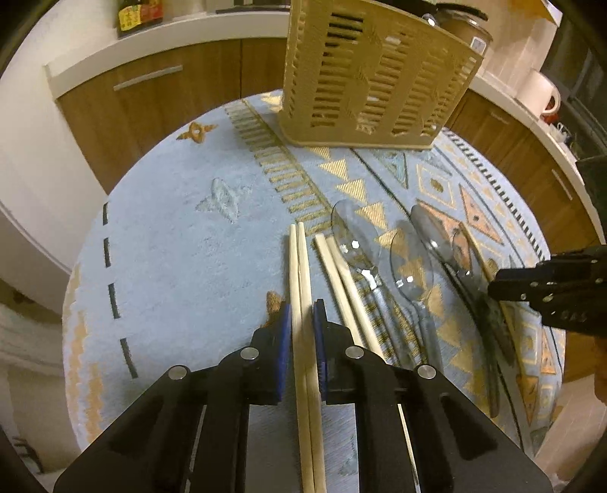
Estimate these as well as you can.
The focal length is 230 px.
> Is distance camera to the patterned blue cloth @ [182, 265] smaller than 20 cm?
yes
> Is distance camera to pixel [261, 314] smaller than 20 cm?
yes
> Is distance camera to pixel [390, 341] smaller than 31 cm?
yes
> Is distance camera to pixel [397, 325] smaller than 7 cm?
no
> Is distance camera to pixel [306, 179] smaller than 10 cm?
no
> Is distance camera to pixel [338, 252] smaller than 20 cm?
yes
